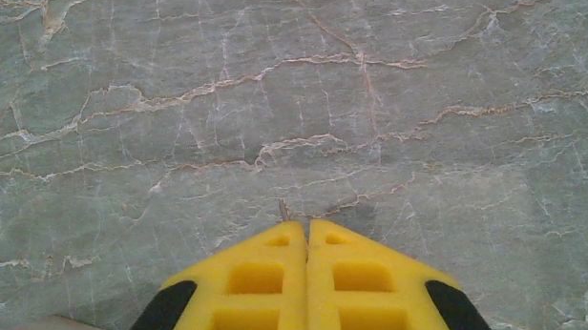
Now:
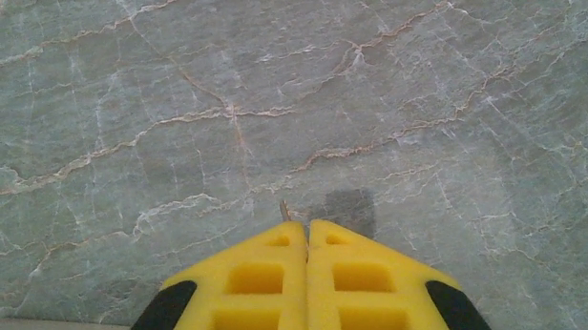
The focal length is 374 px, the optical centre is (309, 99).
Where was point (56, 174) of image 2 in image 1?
[180, 98]
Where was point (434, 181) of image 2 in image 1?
[570, 151]
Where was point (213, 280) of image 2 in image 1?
on the gripper
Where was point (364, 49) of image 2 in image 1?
[499, 14]
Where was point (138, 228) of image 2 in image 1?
[261, 159]
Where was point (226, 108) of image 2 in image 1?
[356, 55]
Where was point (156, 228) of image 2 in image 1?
[278, 162]
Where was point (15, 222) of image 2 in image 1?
[137, 139]
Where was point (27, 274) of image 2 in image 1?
[147, 189]
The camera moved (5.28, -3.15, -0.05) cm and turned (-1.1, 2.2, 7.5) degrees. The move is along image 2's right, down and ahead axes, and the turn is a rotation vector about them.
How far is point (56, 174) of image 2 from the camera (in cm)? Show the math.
Same point in image 1: (180, 98)
Lens distortion: small
Corrected for the turn = (180, 98) rotated by (1.1, -2.2, -7.5) degrees = (164, 109)
Disparity in x = 164 - 56 = 108 px
Pixels from centre = 164 - 309 = -145 px
Depth = (focal length × move right - pixels from centre × move ahead) / disparity = (374 × 5.28 - (-145) × (-0.05)) / 108 = (1974.72 - 7.25) / 108 = 1967.47 / 108 = 18.2 cm
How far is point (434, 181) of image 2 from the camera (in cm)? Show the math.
Same point in image 1: (570, 151)
Lens distortion: small
Corrected for the turn = (570, 151) rotated by (1.1, -2.2, -7.5) degrees = (553, 110)
Disparity in x = 553 - 434 = 119 px
Pixels from centre = 553 - 309 = 244 px
Depth = (focal length × move right - pixels from centre × move ahead) / disparity = (374 × 5.28 - 244 × (-0.05)) / 119 = (1974.72 - (-12.2)) / 119 = 1986.92 / 119 = 16.7 cm
